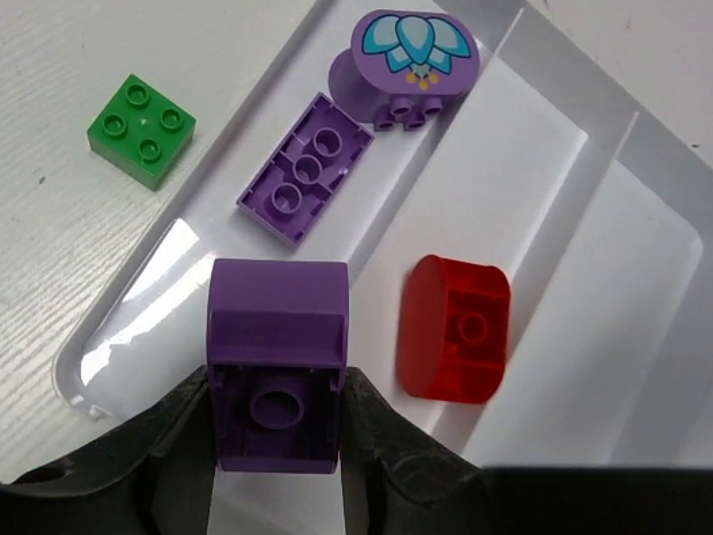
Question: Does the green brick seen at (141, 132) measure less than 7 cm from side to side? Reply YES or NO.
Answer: YES

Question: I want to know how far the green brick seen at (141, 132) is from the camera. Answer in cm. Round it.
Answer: 21 cm

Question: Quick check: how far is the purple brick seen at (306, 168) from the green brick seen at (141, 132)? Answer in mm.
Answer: 70 mm

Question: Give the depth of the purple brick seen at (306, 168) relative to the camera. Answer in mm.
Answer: 232 mm

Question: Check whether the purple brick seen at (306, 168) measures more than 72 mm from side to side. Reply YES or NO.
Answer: NO

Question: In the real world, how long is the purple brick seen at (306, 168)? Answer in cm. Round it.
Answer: 6 cm

